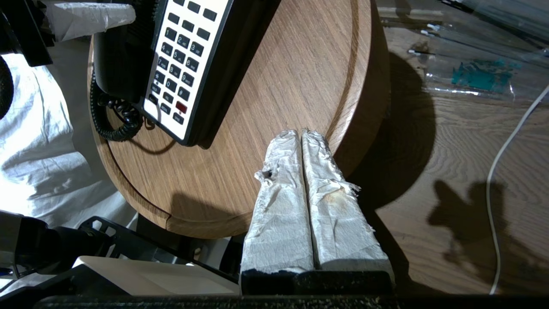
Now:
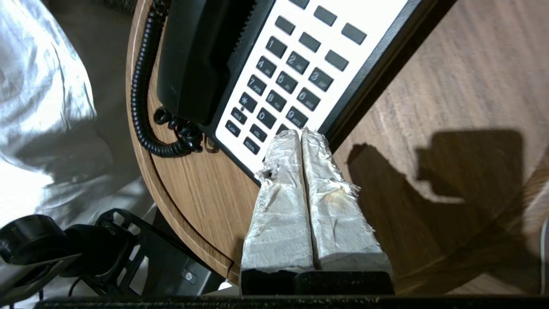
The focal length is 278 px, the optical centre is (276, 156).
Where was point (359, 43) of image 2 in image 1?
[213, 19]
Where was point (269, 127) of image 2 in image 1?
[174, 91]
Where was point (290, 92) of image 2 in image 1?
[181, 62]
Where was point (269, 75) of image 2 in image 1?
[169, 54]
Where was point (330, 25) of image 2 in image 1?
[197, 12]
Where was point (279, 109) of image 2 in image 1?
[177, 76]
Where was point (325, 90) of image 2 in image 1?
[200, 55]
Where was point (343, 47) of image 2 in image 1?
[205, 24]
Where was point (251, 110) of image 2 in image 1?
[162, 82]
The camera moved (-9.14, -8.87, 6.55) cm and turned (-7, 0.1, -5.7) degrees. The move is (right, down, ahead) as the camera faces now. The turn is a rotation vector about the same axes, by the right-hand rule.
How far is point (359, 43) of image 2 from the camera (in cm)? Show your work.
In image 1: (213, 19)
Lens distortion: small
With the camera's turn undone = (213, 19) rotated by (7, -0.1, 5.7) degrees = (225, -32)
Shift in x = 225 - 359 = -134 px
Pixels from centre = 225 - 276 = -51 px
Depth = (focal length * move right - pixels from centre * move ahead) / shift = (278 * (-9.14) - (-51) * 6.55) / (-134) = (-2540.92 - (-334.05)) / (-134) = -2206.87 / (-134) = 16.5 cm
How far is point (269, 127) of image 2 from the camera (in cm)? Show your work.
In image 1: (174, 91)
Lens distortion: small
With the camera's turn undone = (174, 91) rotated by (7, -0.1, 5.7) degrees = (178, 44)
Shift in x = 178 - 269 = -91 px
Pixels from centre = 178 - 276 = -98 px
Depth = (focal length * move right - pixels from centre * move ahead) / shift = (278 * (-9.14) - (-98) * 6.55) / (-91) = (-2540.92 - (-641.9)) / (-91) = -1899.02 / (-91) = 20.9 cm
